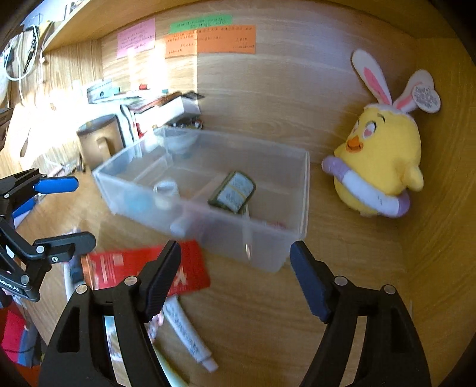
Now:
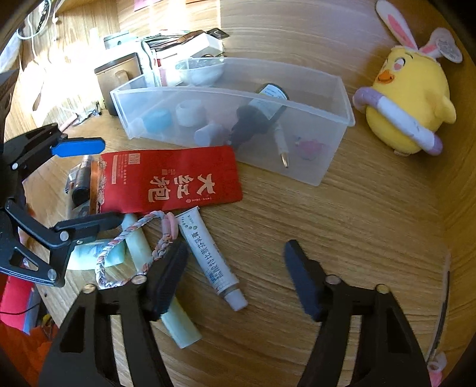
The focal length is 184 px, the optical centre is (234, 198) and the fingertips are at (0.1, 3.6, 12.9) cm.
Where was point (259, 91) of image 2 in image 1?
[227, 181]
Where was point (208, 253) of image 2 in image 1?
[187, 335]
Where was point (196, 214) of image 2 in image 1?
[176, 303]
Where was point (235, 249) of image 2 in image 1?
[208, 328]
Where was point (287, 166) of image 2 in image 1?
[250, 256]
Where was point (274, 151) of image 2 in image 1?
[240, 241]
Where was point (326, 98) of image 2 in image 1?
[292, 179]
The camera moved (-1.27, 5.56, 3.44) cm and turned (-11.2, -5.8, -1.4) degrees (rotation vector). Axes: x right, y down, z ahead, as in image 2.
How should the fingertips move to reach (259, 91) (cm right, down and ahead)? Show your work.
Match in image 1: (227, 181)
Lens distortion: too large to triangulate
Estimated depth: about 17.8 cm
Right of the camera: about 2.7 cm
Down from the camera: about -11.7 cm
From the fingertips = (right, down, depth) - fingertips = (2.7, -11.7, 17.8) - (0.1, 3.6, 12.9) = (2.6, -15.3, 4.9) cm
Between the fingers? no
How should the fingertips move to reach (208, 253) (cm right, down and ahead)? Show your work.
Match in image 1: (187, 335)
Lens distortion: too large to triangulate
Estimated depth: about 11.1 cm
Right of the camera: about -1.7 cm
Down from the camera: about 3.5 cm
From the fingertips = (right, down, depth) - fingertips = (-1.7, 3.5, 11.1) - (0.1, 3.6, 12.9) = (-1.8, -0.1, -1.8) cm
Between the fingers? yes
